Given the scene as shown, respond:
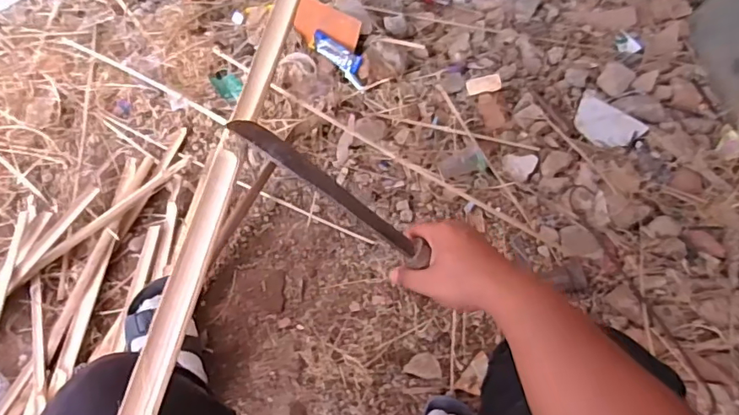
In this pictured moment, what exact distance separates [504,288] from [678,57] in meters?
1.18

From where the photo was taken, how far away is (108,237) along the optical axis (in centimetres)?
97.9

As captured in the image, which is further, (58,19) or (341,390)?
(58,19)

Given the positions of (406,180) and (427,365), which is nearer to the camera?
(427,365)

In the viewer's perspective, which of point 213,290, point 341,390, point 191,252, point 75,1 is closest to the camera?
point 191,252

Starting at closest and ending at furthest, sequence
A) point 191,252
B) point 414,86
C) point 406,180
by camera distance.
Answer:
point 191,252, point 406,180, point 414,86

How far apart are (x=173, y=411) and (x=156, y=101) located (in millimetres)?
942

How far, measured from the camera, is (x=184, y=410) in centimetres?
42.2

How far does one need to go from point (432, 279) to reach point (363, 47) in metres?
0.86

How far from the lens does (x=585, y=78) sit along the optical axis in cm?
125.7

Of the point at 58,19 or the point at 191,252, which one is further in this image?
the point at 58,19

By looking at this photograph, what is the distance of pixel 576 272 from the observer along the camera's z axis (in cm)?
94.6

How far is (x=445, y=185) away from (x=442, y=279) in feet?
1.98

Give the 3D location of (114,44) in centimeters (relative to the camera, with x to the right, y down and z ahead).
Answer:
(-63.4, -40.5, 125.8)

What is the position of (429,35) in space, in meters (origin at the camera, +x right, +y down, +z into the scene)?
(0.161, -0.459, 1.349)

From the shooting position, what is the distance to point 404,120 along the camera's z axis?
3.813 feet

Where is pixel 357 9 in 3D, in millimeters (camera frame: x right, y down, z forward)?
(-30, -484, 1239)

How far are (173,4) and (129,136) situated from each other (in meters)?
0.39

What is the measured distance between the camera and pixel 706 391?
31.59 inches

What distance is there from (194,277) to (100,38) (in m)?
1.12

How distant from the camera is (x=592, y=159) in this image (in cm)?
111.3

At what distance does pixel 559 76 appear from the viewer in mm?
1271

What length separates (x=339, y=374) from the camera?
866mm
